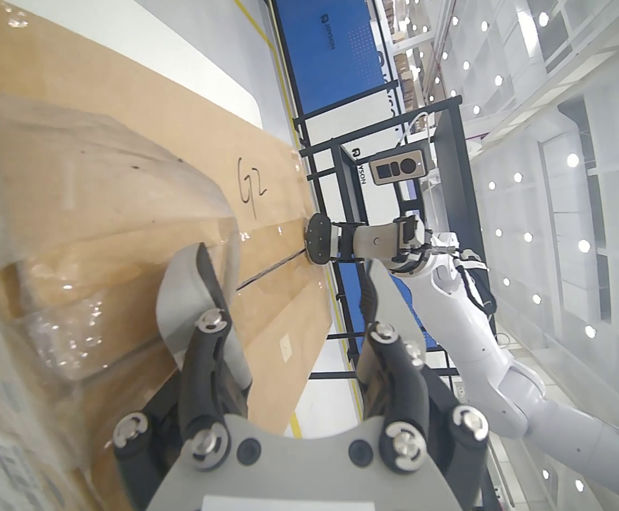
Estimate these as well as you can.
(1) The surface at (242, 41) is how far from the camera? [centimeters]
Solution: 220 cm
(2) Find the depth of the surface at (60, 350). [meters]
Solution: 0.08 m
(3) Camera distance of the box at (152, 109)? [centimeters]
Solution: 13 cm
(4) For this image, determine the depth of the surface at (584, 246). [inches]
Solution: 148 in
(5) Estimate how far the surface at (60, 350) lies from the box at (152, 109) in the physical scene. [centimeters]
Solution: 12 cm
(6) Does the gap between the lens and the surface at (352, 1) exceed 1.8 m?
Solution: yes
